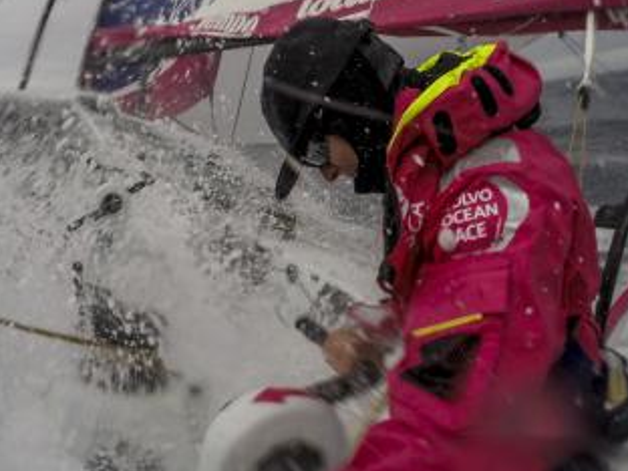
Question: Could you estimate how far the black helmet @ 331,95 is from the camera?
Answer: ~4.5 feet.

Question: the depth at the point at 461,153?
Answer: ~4.1 feet.

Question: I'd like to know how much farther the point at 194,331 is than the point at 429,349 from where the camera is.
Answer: ~2.4 feet.

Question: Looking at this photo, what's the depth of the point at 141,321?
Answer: ~6.2 feet.

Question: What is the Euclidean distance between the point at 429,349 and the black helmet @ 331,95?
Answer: ~1.4 feet.

